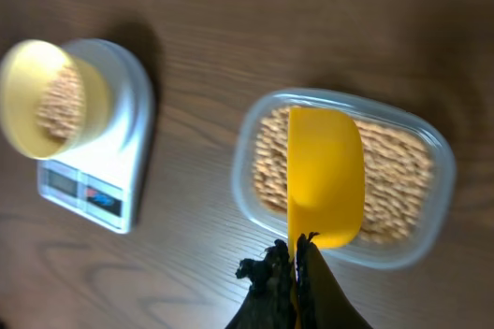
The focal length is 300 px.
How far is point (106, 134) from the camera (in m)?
0.337
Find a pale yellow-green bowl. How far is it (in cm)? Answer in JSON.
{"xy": [34, 62], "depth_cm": 32.1}
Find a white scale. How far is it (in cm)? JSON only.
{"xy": [90, 179], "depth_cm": 37.4}
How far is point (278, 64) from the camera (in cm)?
30.9
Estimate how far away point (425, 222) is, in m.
0.214
